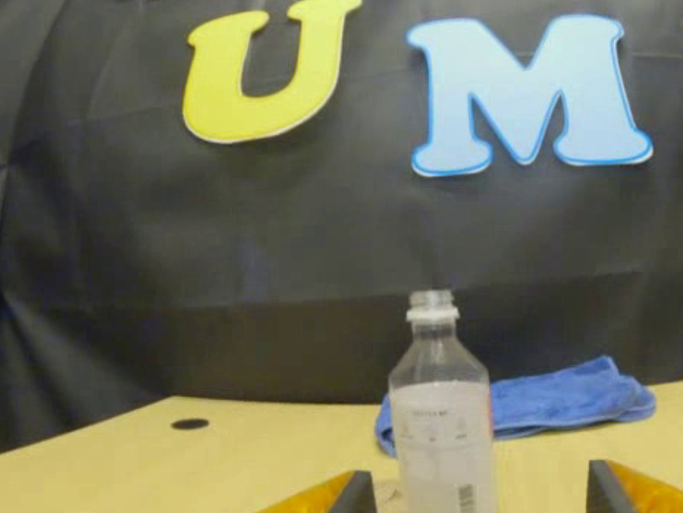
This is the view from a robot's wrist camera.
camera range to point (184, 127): 81.3 centimetres
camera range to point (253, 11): 80.5 centimetres
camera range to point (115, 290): 83.0 centimetres
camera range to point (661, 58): 59.4 centimetres
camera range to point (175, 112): 82.2 centimetres
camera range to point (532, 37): 65.3 centimetres
